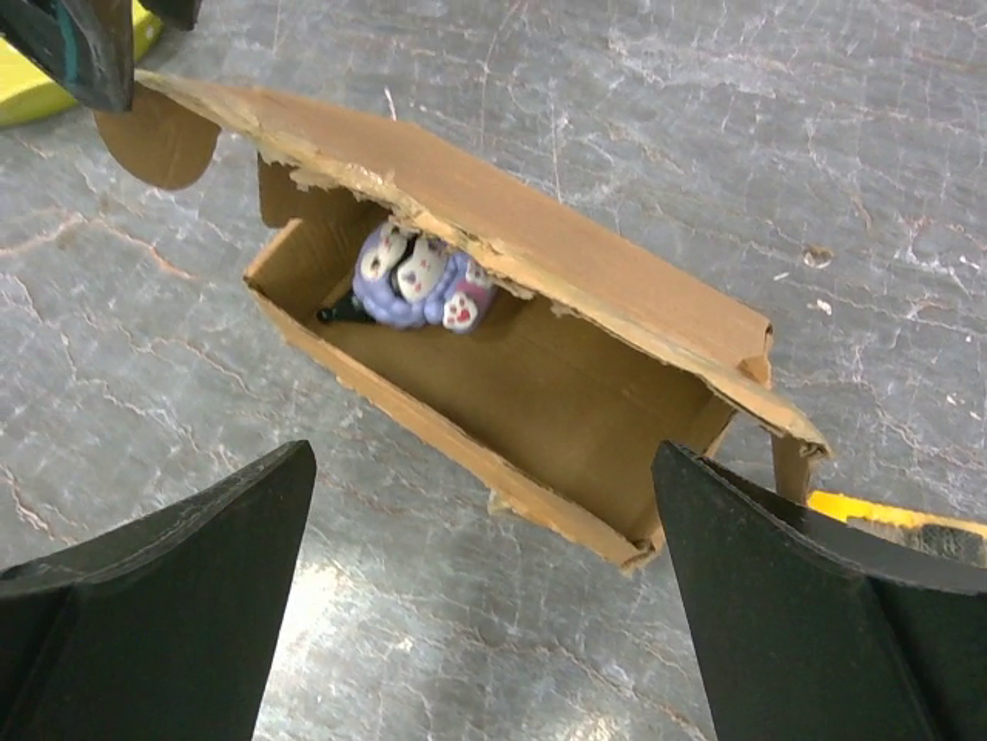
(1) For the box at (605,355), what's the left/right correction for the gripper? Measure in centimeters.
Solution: Right 5.3 centimeters.
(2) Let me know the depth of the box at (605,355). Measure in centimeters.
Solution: About 26.4 centimeters.
